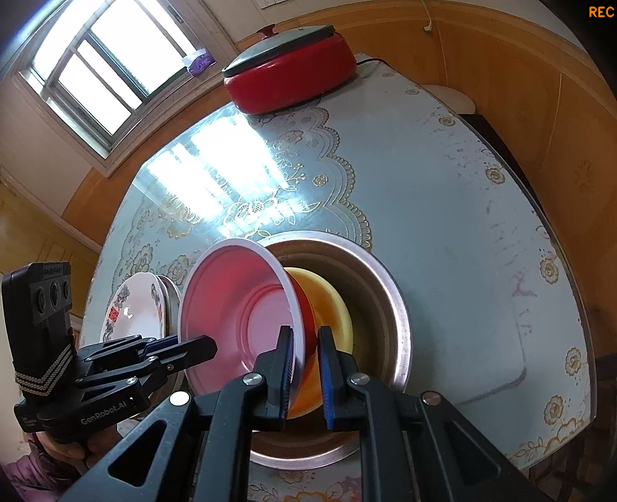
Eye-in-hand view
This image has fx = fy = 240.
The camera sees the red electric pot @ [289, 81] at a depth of 36 centimeters.
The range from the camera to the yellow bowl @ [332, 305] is 14 centimeters.
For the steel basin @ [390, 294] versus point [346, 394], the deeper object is the steel basin @ [390, 294].
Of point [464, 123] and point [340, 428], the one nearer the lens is point [340, 428].
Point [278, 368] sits 8 centimeters from the camera.
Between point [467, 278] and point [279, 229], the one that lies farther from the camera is point [279, 229].
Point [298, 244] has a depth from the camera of 18 centimeters.
